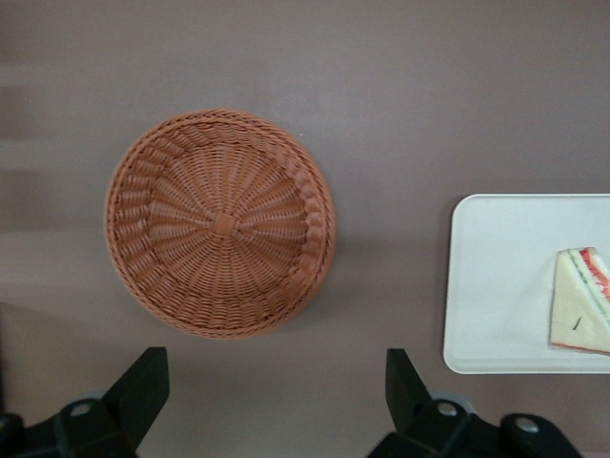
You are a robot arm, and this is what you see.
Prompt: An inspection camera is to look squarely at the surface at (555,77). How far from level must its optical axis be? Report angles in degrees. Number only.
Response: 90

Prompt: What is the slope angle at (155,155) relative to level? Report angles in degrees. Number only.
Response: 62

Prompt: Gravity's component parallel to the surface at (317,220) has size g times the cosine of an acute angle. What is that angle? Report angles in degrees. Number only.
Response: 27

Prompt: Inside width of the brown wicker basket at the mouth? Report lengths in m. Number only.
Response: 0.27

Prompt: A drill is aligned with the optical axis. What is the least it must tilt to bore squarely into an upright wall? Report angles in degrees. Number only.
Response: 81

